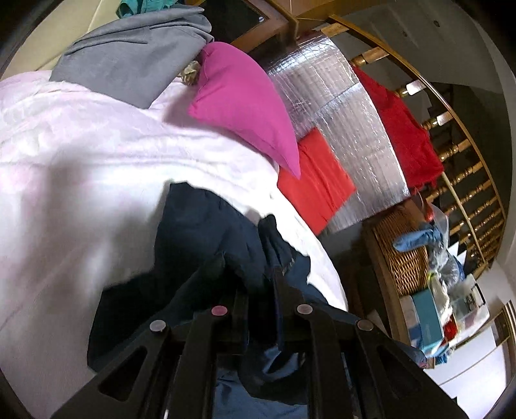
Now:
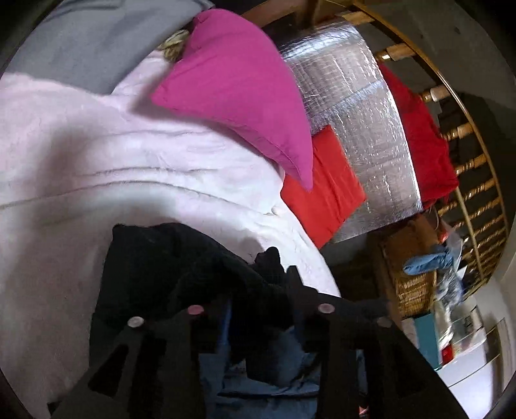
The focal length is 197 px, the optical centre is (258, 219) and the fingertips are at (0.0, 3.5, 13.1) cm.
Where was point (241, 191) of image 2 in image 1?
[244, 178]
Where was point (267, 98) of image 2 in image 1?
[259, 109]
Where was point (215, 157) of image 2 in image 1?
[225, 154]
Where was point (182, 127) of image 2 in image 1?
[201, 132]
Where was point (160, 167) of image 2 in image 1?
[190, 158]
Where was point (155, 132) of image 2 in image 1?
[183, 135]
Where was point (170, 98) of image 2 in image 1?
[197, 111]
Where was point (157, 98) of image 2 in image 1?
[189, 111]
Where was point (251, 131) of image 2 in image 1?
[250, 134]
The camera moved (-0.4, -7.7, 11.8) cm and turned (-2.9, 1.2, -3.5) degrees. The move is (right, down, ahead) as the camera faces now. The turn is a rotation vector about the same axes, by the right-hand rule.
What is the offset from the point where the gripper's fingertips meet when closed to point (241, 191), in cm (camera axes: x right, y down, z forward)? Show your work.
Same point in image 1: (244, 178)
Lens distortion: small
Without the rotation = (244, 178) rotated by (2.9, -1.2, 3.5) degrees = (243, 166)
Shift in y = 166 - 191 = -25 px
Pixels from centre = 166 - 219 = -53 px
Depth = (focal length · move down - pixels from centre · move ahead) / shift = (197 · (-7.7) - (-53) · 11.8) / (-25) = (-1516.9 - (-625.4)) / (-25) = -891.5 / (-25) = 35.7 cm
Right of the camera ≈ -3.2 cm
Down from the camera ≈ -5.2 cm
Offset = (right, down, depth) - fingertips = (-3.2, -5.2, 35.7) - (0.0, 3.5, 13.1) = (-3.2, -8.7, 22.6) cm
Between the fingers? no
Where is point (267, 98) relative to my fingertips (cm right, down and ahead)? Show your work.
Same point in image 1: (259, 109)
Lens distortion: too large to triangulate
Depth by eye ≈ 25.4 cm
Right of the camera ≈ 1.3 cm
Down from the camera ≈ -18.1 cm
Offset = (right, down, depth) - fingertips = (1.3, -18.1, 25.4) - (0.0, 3.5, 13.1) = (1.3, -21.6, 12.3) cm
Between the fingers? no
